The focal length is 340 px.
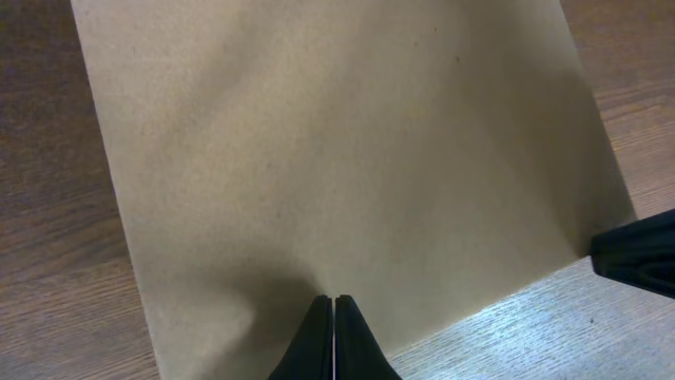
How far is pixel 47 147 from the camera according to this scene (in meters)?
0.184

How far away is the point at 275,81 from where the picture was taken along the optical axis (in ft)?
0.372

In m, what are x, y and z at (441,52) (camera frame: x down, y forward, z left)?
(-0.053, 0.131, -0.039)

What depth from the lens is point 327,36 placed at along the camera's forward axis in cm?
12.0

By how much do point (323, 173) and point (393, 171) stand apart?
0.025 metres

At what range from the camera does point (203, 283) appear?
9.8 cm

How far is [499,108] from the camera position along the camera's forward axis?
134 millimetres

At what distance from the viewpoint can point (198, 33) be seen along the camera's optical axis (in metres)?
0.109

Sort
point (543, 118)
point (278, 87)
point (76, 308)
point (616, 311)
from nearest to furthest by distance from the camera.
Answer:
point (278, 87) → point (543, 118) → point (76, 308) → point (616, 311)

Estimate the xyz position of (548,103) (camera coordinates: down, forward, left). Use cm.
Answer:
(-3.6, 14.0, -8.7)

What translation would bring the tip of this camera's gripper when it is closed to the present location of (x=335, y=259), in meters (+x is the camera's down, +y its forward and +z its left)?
(-0.012, 0.013, 0.000)

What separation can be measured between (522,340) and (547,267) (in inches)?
6.28

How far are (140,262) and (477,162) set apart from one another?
0.116 m

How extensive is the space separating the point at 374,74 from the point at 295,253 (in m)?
0.069

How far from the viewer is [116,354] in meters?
0.181

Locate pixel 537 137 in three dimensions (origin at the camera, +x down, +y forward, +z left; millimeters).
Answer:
(-21, 136, -80)

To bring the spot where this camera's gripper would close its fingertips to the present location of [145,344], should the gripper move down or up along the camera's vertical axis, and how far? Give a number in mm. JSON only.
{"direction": "down", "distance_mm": 50}

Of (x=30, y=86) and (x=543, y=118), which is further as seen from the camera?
(x=30, y=86)

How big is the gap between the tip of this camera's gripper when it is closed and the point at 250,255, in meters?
0.030

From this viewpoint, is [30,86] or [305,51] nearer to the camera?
[305,51]

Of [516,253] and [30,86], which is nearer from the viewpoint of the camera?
[516,253]

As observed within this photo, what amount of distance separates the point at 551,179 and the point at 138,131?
0.148 m

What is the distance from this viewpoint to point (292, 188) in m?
0.109

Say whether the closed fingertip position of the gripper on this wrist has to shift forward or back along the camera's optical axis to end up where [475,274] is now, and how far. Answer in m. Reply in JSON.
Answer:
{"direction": "forward", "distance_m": 0.025}

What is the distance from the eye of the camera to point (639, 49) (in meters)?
0.332

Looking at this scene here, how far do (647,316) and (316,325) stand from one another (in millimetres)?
354

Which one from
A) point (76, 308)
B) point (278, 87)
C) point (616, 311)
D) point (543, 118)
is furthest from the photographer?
point (616, 311)
